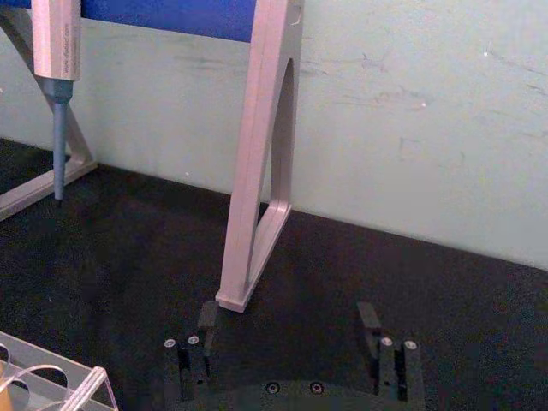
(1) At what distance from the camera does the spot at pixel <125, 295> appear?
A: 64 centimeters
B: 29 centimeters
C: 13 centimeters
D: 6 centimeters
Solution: B
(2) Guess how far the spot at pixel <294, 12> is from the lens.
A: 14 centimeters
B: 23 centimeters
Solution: B
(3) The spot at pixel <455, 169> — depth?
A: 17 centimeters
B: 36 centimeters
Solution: B
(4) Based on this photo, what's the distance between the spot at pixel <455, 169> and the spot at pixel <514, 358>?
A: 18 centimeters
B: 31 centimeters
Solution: A
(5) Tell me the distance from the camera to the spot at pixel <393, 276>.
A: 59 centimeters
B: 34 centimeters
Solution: B
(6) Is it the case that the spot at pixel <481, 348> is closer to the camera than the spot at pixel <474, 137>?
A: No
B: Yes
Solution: B
